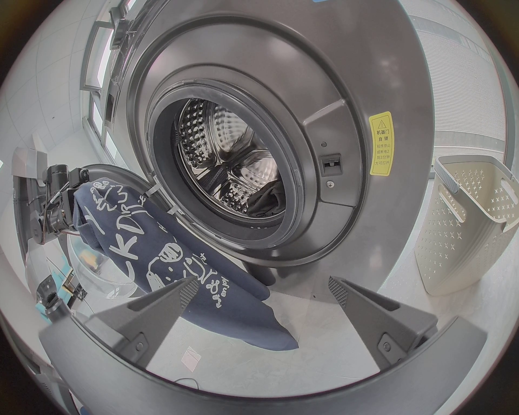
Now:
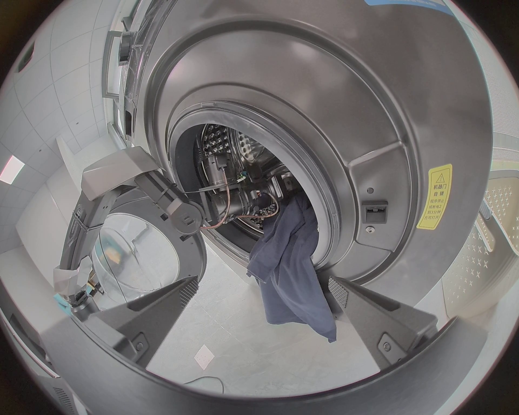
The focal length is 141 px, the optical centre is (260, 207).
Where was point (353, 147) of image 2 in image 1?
[306, 108]
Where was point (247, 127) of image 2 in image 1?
[220, 97]
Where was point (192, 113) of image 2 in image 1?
[174, 90]
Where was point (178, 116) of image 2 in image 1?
[161, 94]
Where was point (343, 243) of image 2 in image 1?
[309, 202]
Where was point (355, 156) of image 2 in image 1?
[308, 115]
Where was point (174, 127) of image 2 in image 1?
[155, 104]
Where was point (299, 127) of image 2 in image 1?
[262, 95]
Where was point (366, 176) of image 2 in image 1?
[318, 131]
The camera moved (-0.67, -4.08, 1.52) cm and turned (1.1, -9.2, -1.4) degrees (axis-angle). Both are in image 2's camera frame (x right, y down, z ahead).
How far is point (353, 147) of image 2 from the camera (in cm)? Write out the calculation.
Match in image 1: (306, 108)
Lens distortion: too large to triangulate
Estimated depth ≈ 8.1 cm
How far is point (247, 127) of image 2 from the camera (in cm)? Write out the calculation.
Match in image 1: (220, 97)
Lens distortion: too large to triangulate
Estimated depth ≈ 11.0 cm
